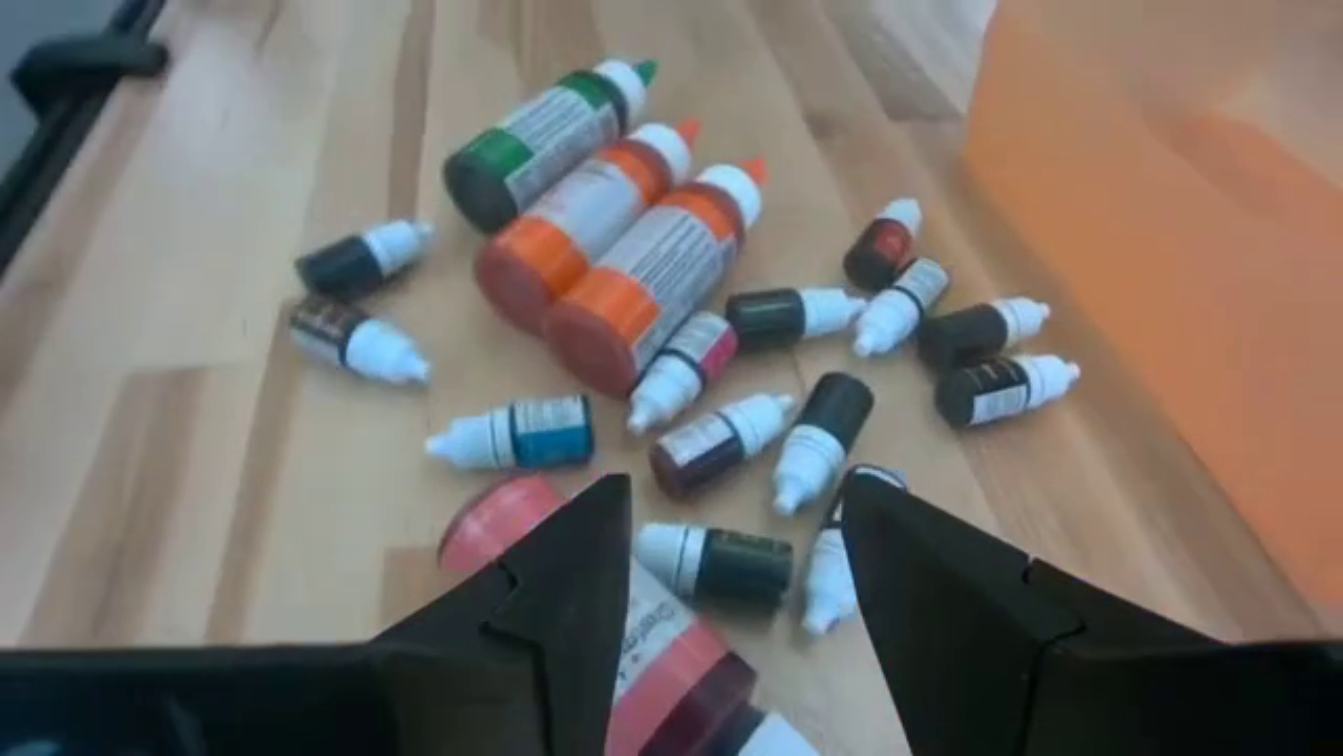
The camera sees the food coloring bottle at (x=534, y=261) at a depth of 215 mm.
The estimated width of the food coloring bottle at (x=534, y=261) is 27 mm.
